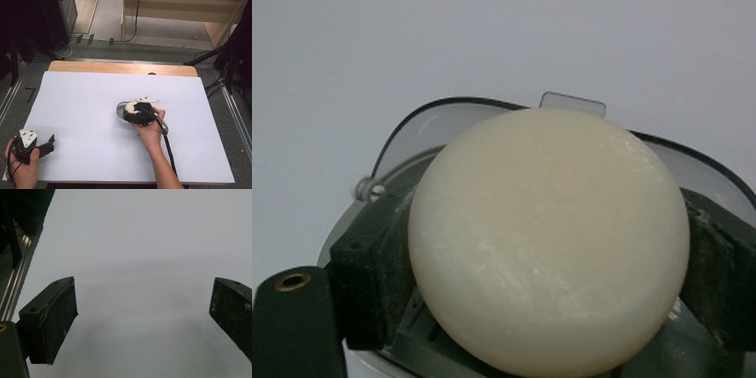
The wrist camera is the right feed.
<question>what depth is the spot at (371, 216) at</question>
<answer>about 7.8 centimetres</answer>
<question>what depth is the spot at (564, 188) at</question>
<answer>about 7.4 centimetres</answer>
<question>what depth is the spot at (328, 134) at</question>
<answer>about 21.0 centimetres</answer>
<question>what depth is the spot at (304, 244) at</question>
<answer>about 17.2 centimetres</answer>
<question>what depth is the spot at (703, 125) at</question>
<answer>about 16.5 centimetres</answer>
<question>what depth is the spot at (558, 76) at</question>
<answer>about 20.0 centimetres</answer>
